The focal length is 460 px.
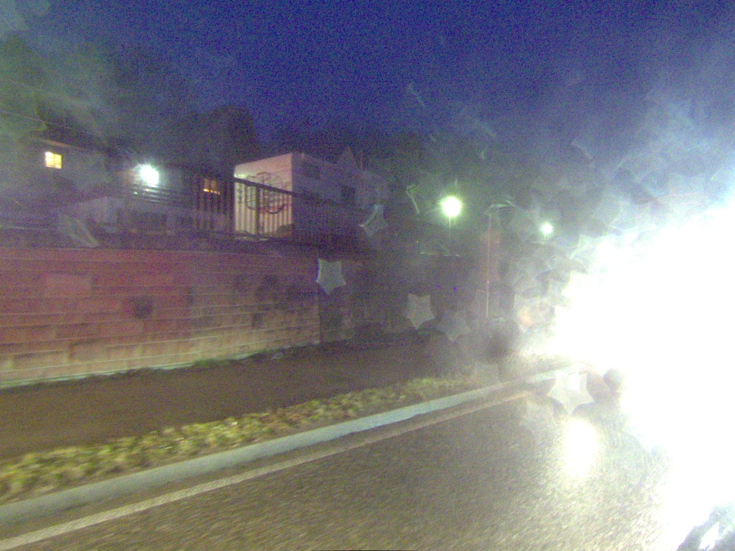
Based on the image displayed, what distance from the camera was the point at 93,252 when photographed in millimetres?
5716

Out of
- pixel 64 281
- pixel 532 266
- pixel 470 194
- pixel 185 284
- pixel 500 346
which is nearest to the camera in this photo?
pixel 64 281

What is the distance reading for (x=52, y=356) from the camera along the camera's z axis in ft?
17.8

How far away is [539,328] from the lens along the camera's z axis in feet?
38.0

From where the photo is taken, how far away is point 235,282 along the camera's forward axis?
7.22m

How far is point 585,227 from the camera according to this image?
55385 millimetres

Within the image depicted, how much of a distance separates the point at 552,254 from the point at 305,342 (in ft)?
92.5

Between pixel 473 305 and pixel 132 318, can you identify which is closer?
pixel 132 318

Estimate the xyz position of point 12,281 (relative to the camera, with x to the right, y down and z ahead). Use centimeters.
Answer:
(-406, 7, 521)

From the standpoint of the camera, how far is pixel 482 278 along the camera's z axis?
11.9 meters

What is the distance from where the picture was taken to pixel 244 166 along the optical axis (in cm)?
1294

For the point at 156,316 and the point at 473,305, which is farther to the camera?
the point at 473,305

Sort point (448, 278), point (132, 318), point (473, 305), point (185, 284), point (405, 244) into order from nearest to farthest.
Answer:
point (132, 318)
point (185, 284)
point (405, 244)
point (448, 278)
point (473, 305)

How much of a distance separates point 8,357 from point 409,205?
47598mm

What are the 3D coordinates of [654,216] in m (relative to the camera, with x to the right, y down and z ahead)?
(14.48, -2.84, 23.00)

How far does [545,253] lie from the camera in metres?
30.7

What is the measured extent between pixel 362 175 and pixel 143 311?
988cm

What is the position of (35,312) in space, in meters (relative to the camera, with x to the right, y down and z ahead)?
(-3.89, 0.42, 5.34)

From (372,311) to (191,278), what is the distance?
5.15m

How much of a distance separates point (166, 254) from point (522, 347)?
6.26 meters

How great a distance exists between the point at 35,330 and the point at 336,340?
209 inches

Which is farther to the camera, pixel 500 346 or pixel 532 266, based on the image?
pixel 532 266

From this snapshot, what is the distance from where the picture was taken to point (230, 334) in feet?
23.2
